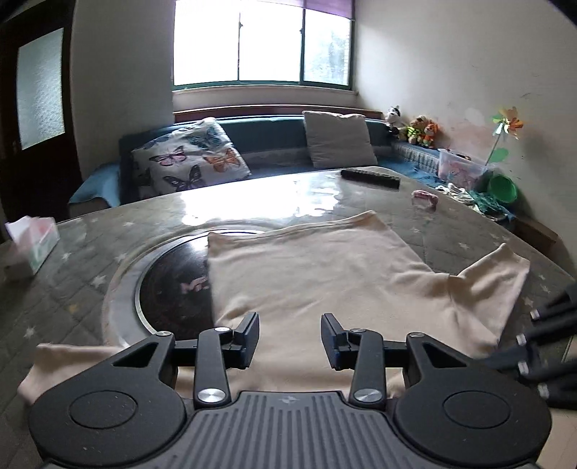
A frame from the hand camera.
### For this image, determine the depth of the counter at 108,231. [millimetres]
419 millimetres

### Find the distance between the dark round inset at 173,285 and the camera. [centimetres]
31.4 centimetres

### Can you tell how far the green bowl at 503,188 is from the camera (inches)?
56.6 inches

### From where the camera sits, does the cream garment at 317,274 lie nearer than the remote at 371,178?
yes

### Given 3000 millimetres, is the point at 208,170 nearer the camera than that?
yes

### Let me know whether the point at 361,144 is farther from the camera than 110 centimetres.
yes

